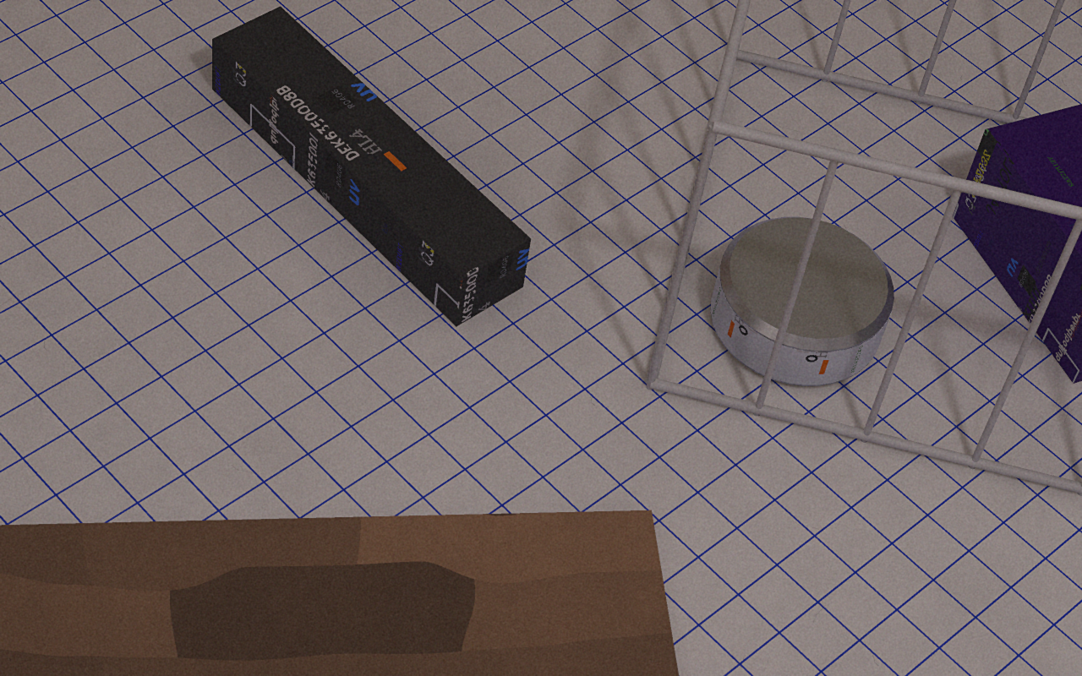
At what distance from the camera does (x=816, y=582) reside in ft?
3.27

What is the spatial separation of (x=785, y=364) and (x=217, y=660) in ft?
1.00

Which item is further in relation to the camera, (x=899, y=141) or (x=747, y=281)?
(x=899, y=141)

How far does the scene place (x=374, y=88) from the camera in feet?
3.82

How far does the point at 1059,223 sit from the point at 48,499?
0.49 meters

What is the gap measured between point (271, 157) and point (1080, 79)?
0.45 metres

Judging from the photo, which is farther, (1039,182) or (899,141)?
(899,141)

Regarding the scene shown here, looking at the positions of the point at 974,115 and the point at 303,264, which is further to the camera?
the point at 974,115

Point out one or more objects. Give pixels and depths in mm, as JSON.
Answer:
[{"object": "can", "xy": [824, 306], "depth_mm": 1056}]

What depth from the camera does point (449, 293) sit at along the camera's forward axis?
105.7cm

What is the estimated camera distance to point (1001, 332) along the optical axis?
43.53 inches

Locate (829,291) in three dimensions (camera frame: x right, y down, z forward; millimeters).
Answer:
(138, -22, 1063)

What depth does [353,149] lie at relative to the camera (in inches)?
42.66

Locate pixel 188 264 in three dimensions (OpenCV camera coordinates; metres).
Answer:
(-0.170, -0.036, 1.075)

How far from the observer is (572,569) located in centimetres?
98.4

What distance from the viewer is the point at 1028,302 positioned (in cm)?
110.7

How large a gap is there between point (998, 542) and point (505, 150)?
322mm

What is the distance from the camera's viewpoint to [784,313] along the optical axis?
99.7cm
